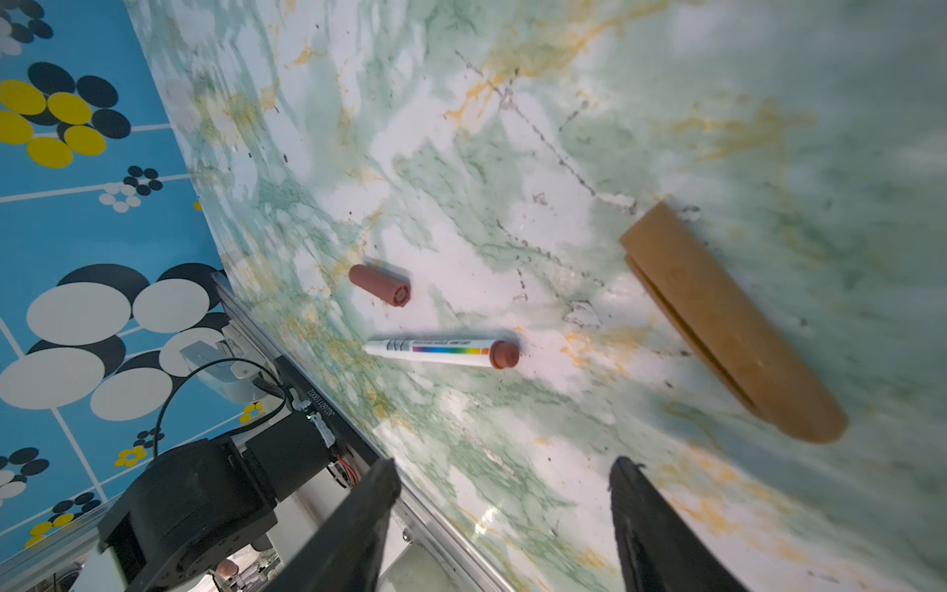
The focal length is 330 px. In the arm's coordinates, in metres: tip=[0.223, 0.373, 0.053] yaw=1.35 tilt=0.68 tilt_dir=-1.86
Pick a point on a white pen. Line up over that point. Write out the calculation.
White pen: at (440, 353)
Spot straight below the gripper: (564, 394)
Offset right in the image ≈ -0.057 m
Offset up in the image ≈ -0.002 m
Image right, in the arm's axes = (cos(yaw), sin(yaw)) = (cos(1.35), sin(1.35)) = (0.219, 0.976)
Image up, in the arm's axes = (-sin(yaw), cos(yaw)) = (-0.976, 0.219)
Move = offset right × image right + offset up × image up = -0.057 × (0.219, 0.976) + (-0.002) × (-0.976, 0.219) = (-0.011, -0.056) m
Target = tip + move = (0.223, 0.373) + (-0.011, -0.056) = (0.212, 0.317) m
Distance to move = √((-0.011)² + (-0.056)²) = 0.057 m
Lined up before moving (within 0.02 m)? 0.057 ≥ 0.02, so no
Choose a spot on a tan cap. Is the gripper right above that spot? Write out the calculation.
Tan cap: at (379, 285)
Spot straight below the gripper: (564, 394)
Offset right in the image ≈ -0.099 m
Offset up in the image ≈ 0.018 m
Image right, in the arm's axes = (cos(yaw), sin(yaw)) = (cos(1.35), sin(1.35)) = (0.219, 0.976)
Image up, in the arm's axes = (-sin(yaw), cos(yaw)) = (-0.976, 0.219)
Move = offset right × image right + offset up × image up = -0.099 × (0.219, 0.976) + 0.018 × (-0.976, 0.219) = (-0.039, -0.093) m
Target = tip + move = (0.223, 0.373) + (-0.039, -0.093) = (0.184, 0.280) m
Distance to move = √((-0.039)² + (-0.093)²) = 0.101 m
Lined up (within 0.02 m)? 0.101 ≥ 0.02, so no
